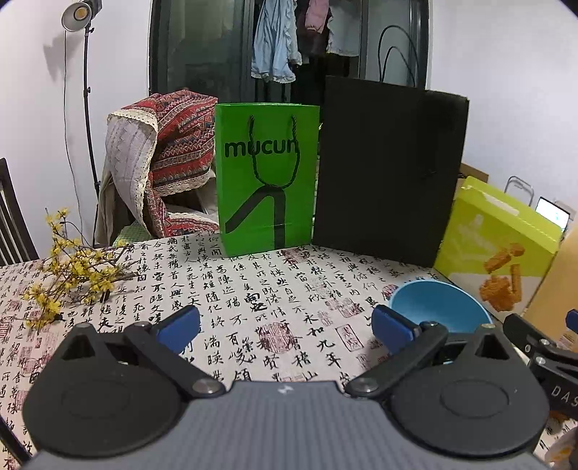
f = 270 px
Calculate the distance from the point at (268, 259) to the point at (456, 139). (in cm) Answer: Around 41.3 cm.
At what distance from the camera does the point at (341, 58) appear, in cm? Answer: Around 247.2 cm.
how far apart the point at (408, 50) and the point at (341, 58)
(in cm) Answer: Around 80.8 cm.
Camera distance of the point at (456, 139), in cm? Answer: Around 37.3 cm.
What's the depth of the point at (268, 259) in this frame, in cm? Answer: Around 51.5 cm.
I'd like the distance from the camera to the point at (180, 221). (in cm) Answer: Around 92.9 cm.
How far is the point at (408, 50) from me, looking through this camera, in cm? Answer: Around 192.6 cm.
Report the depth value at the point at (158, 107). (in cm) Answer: Around 81.5 cm.
